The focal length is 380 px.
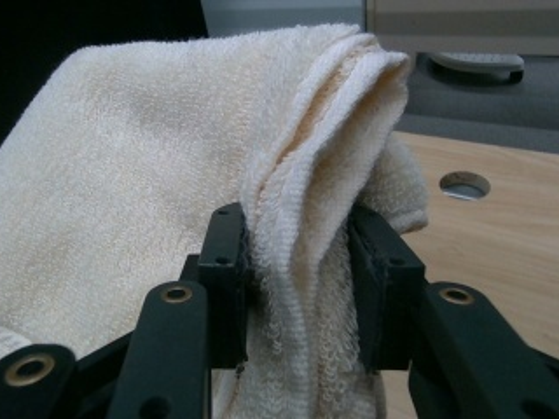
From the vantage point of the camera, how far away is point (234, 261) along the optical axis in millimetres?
73

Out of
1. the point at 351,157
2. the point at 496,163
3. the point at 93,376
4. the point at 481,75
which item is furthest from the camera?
the point at 481,75

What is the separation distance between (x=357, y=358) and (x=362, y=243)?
0.083 feet

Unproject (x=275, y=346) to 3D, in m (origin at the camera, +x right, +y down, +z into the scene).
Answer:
(-0.001, 0.029, 0.081)

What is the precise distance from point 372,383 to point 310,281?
0.03 metres

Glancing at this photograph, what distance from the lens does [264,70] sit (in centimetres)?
9.2

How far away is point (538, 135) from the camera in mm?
1390

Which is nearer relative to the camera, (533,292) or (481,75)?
(533,292)

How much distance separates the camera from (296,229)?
0.250 ft

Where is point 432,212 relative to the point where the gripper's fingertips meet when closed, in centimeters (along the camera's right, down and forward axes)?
(15.3, -0.4, 28.3)

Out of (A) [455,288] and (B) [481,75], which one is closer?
(A) [455,288]

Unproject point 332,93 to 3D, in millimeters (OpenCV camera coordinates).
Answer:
(11, -25, 81)

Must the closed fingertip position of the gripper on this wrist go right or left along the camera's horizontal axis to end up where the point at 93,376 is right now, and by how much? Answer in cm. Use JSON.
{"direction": "left", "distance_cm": 3.3}

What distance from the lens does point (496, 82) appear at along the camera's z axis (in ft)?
5.59

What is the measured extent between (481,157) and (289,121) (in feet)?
1.43

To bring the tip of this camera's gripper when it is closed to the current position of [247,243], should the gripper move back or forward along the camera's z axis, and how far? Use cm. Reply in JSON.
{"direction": "back", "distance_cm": 2.9}

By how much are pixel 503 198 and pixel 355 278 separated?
14.77 inches

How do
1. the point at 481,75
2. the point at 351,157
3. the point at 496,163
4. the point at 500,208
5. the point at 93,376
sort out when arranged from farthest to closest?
1. the point at 481,75
2. the point at 496,163
3. the point at 500,208
4. the point at 351,157
5. the point at 93,376

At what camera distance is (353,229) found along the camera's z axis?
0.286 feet

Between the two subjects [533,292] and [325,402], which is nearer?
[325,402]

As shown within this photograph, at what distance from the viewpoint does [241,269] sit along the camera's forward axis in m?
0.08

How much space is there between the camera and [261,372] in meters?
0.08

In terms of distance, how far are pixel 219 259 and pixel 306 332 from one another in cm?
2.3

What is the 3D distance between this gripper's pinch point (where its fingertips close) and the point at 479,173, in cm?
38.5

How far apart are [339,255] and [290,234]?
0.056 ft

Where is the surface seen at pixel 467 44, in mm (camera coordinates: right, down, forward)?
(618, -545, 1277)

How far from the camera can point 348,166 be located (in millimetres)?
81
